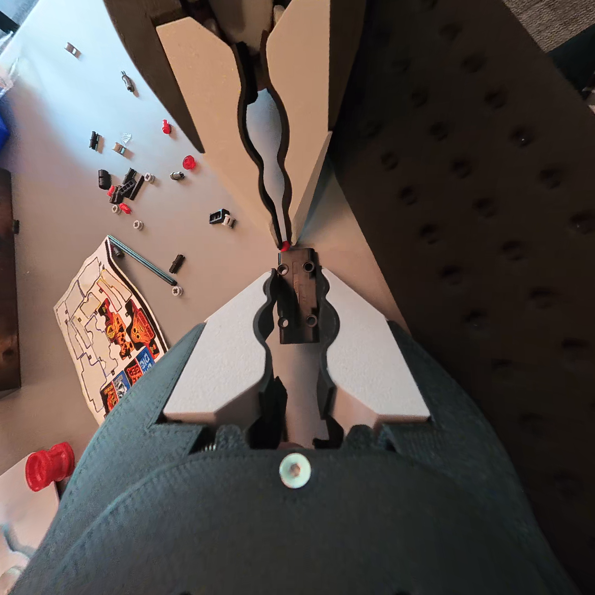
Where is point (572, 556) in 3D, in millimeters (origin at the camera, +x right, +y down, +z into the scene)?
(100, 95, 91)

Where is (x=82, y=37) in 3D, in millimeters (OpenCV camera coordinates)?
(-234, -282, 271)

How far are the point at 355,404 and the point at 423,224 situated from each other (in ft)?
0.303

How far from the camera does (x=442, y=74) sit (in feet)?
0.389

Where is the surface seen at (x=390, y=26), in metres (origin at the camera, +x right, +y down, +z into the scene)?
(0.048, -0.140, 0.129)

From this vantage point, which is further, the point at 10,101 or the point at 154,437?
the point at 10,101

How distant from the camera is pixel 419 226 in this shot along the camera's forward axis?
4.65 inches

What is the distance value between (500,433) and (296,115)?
0.158m

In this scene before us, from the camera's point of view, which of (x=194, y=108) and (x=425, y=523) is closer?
(x=425, y=523)

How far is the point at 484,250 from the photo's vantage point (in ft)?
0.352

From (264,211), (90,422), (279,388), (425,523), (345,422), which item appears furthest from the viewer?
(90,422)

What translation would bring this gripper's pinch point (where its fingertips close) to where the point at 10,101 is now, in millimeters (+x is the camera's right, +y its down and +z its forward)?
(-371, -237, 170)

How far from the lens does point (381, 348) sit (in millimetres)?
82

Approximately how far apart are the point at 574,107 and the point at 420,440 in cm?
14.3

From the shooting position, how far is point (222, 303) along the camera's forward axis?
17.9cm

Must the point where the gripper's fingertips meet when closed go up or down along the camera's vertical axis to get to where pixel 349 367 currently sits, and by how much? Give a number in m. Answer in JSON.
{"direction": "down", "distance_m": 0.037}

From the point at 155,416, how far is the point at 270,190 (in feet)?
0.499

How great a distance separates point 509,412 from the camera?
101 millimetres

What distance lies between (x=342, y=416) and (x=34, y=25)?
1.844ft

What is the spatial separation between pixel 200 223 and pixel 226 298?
0.208ft

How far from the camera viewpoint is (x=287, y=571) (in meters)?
0.038

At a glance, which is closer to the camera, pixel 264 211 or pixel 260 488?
pixel 260 488

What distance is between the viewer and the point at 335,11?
0.091 metres

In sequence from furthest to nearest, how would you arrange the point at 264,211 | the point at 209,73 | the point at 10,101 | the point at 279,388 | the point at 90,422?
1. the point at 10,101
2. the point at 90,422
3. the point at 279,388
4. the point at 264,211
5. the point at 209,73

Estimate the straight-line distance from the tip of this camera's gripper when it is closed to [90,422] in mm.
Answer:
232

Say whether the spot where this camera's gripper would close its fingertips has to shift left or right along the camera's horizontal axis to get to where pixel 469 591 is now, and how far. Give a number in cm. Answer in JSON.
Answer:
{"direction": "right", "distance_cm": 2.5}

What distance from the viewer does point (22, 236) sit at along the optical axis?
0.936 ft
